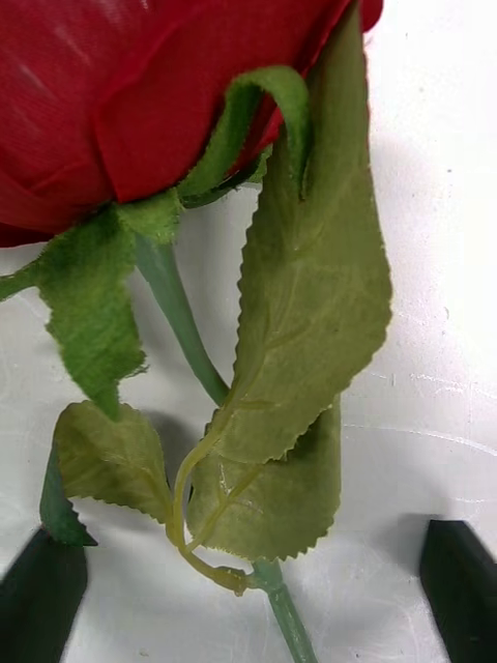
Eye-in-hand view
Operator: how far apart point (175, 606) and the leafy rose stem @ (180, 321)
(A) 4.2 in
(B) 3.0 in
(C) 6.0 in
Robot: B
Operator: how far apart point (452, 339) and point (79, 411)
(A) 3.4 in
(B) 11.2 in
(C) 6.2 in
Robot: A
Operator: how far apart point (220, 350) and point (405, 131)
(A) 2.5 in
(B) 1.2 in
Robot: A
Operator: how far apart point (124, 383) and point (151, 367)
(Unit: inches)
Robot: 0.3 in
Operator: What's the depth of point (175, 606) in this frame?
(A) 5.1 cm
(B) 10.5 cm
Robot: B
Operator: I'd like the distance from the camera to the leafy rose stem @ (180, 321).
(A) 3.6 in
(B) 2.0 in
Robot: A
